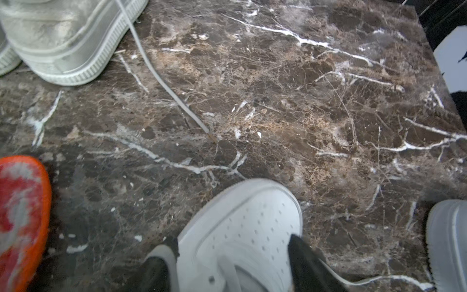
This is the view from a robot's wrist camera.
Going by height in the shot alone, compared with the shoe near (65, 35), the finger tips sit lower.
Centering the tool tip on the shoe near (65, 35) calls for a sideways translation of 17.7 cm to the left.
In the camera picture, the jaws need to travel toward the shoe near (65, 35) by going up.
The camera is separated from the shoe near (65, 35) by 17.3 cm.
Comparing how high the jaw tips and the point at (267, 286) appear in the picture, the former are higher.
